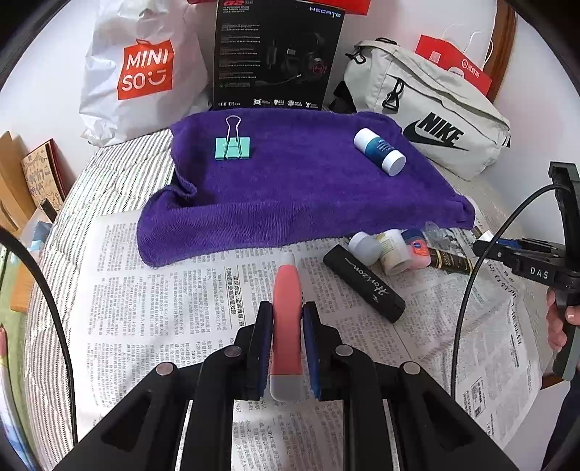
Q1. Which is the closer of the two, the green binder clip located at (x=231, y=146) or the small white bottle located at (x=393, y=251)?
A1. small white bottle

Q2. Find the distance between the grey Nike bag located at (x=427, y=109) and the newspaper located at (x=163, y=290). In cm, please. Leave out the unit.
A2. 46.4

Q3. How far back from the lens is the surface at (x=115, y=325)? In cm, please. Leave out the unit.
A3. 12.7

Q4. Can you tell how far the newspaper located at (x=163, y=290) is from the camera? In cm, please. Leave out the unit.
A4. 15.2

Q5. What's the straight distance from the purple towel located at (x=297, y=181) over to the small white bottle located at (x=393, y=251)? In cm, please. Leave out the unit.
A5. 12.5

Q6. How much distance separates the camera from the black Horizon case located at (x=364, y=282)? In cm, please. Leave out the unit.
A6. 16.7

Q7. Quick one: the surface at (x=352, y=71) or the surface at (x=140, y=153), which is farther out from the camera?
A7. surface at (x=352, y=71)

